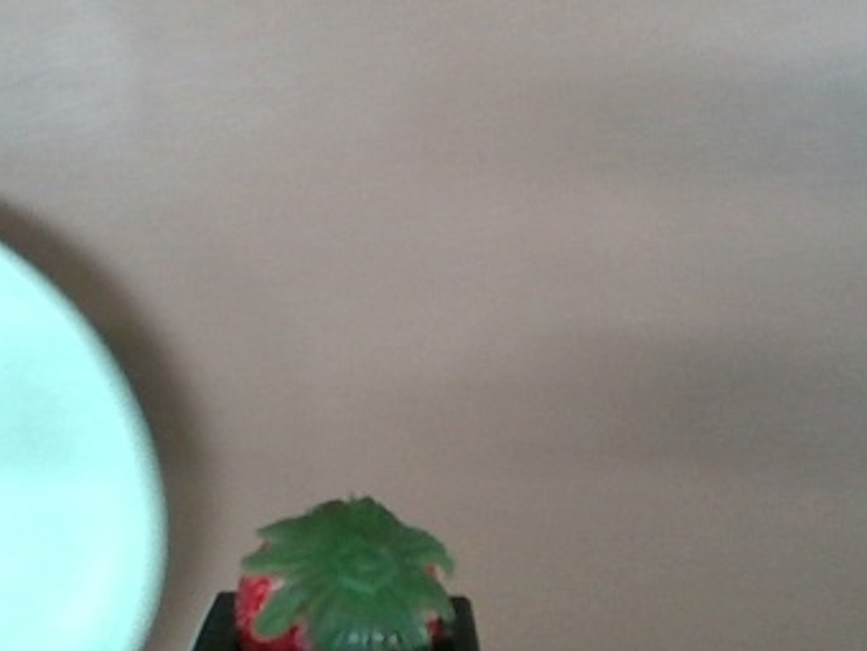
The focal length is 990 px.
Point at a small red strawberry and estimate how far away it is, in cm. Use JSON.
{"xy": [339, 596], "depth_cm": 13.5}
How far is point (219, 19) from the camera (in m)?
0.281
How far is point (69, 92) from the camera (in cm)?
28.6
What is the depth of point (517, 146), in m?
0.287
